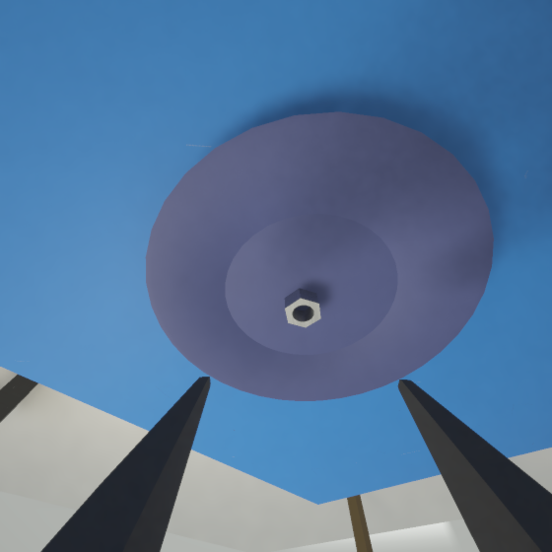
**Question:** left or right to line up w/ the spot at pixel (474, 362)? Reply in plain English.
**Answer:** To center on the spot at pixel (474, 362), the arm must translate right.

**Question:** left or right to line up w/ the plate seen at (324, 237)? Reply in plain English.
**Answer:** To center on the plate seen at (324, 237), the arm must translate right.

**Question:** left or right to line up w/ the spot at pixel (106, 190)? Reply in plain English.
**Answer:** To center on the spot at pixel (106, 190), the arm must translate left.

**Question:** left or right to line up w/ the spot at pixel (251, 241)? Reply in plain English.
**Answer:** To center on the spot at pixel (251, 241), the arm must translate left.

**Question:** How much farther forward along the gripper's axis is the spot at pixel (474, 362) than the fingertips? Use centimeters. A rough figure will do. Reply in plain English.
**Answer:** Depth-wise, along the approach, the spot at pixel (474, 362) lies in front of the fingers by 7 cm.

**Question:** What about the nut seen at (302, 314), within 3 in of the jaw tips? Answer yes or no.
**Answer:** yes

